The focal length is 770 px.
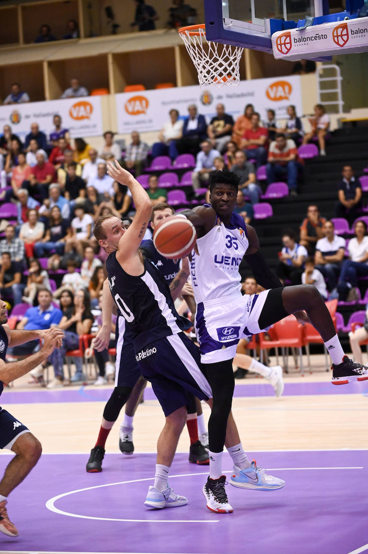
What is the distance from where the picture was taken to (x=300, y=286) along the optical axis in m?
4.84

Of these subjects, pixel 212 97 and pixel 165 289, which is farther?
pixel 212 97

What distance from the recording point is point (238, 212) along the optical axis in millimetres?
14938

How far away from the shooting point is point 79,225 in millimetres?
16516

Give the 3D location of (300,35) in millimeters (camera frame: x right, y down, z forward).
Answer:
(919, -1897, 6039)

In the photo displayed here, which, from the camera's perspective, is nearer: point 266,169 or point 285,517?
point 285,517

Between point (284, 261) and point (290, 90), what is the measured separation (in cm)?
549

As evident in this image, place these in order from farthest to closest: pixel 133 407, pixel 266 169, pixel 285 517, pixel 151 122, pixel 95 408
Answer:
pixel 151 122 → pixel 266 169 → pixel 95 408 → pixel 133 407 → pixel 285 517

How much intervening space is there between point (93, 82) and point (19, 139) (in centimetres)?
480

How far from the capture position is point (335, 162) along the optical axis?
53.9 feet

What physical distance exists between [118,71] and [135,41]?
1085mm

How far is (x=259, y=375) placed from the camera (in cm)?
1230

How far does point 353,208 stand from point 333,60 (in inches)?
167

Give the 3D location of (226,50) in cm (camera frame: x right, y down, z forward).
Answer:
(38, -201, 682)

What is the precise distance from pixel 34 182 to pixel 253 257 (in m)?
14.0

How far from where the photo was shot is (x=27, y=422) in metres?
8.98

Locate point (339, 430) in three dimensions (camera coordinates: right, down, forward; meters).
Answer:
(1.47, 1.45, 7.30)

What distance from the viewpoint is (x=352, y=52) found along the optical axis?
583cm

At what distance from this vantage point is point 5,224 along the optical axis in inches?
703

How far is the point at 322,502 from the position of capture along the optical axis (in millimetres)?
4824

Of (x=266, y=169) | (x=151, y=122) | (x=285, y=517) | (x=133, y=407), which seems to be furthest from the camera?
(x=151, y=122)

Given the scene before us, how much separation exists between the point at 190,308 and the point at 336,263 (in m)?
7.37

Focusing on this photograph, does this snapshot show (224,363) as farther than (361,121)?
No
